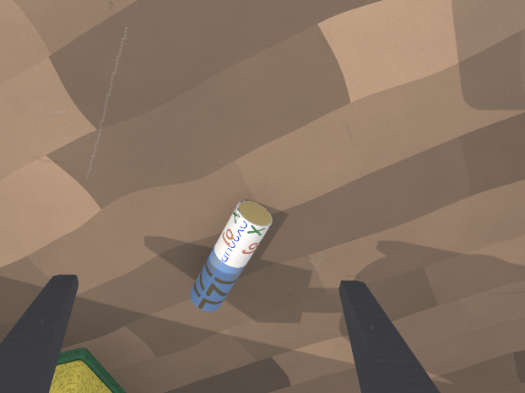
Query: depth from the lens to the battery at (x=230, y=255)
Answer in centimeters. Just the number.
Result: 15.6
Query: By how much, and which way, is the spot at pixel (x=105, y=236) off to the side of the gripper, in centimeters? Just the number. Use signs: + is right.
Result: -4.2
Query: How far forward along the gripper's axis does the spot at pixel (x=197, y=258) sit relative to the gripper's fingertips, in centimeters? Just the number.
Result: 3.1
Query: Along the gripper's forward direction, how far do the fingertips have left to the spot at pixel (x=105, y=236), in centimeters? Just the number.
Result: 3.1
